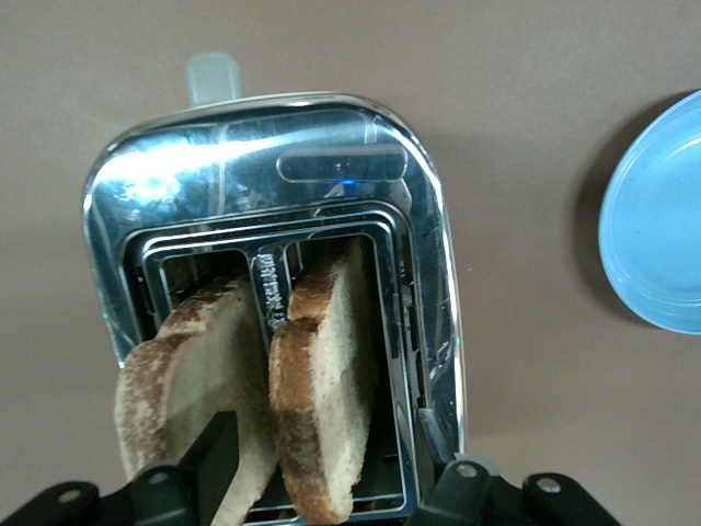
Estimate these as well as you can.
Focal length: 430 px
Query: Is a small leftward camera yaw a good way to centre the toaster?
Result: yes
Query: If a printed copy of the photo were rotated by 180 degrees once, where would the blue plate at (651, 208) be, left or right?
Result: left
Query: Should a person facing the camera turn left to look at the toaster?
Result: no
